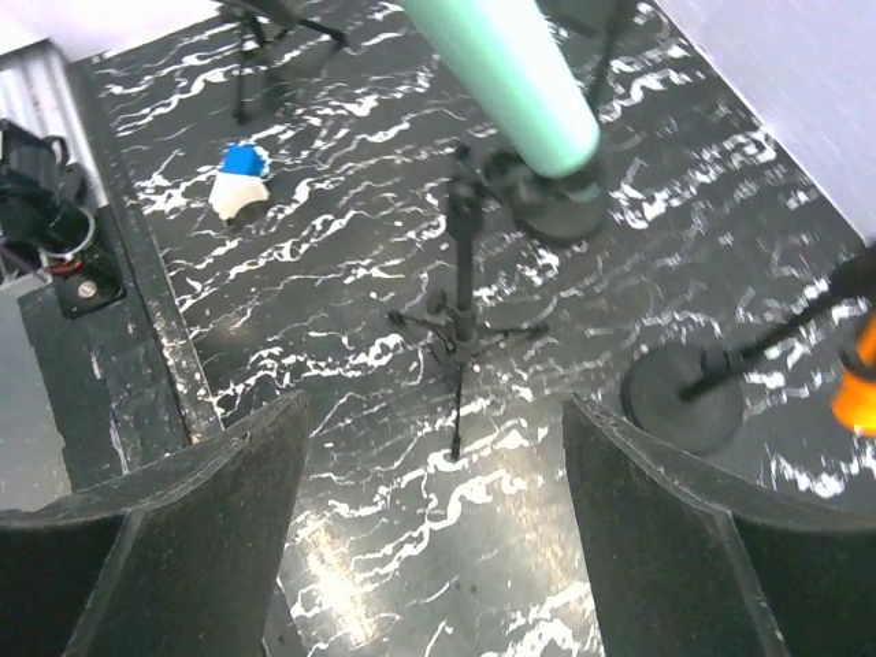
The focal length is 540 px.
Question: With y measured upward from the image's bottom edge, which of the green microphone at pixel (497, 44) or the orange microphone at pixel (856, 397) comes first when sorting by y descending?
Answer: the green microphone

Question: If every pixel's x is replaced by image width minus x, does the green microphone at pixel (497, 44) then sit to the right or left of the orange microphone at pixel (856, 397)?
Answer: right

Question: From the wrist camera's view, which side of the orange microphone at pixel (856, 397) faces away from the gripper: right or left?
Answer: right

